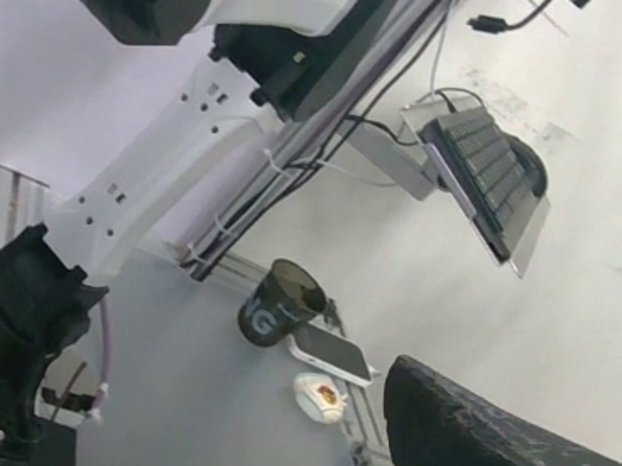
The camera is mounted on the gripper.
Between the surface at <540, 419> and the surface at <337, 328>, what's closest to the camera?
The surface at <337, 328>

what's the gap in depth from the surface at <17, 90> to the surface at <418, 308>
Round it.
Approx. 29 in

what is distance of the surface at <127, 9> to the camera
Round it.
Approx. 11 in

